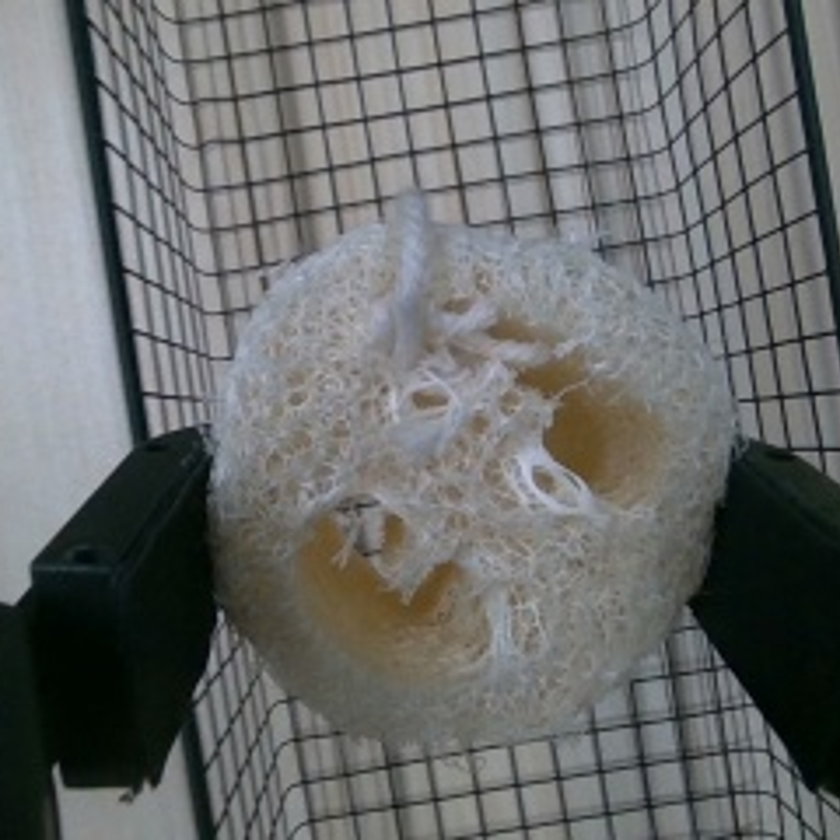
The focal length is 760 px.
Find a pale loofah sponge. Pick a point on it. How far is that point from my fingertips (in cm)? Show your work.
Where the fingertips would meet: at (440, 464), depth ~ 11.2 cm
Pale loofah sponge: at (477, 428), depth ~ 7.1 cm
Forward = object depth - fingertip depth = 7.1 - 11.2 = -4.1 cm
Right of the fingertips ~ 0.0 cm
Down from the fingertips ~ -0.6 cm
Distance = sqrt(forward**2 + right**2 + down**2) = sqrt((-4.1)**2 + 0.0**2 + (-0.6)**2) = 4.1 cm
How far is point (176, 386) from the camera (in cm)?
23.4
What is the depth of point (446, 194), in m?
0.232
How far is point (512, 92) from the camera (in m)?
0.232
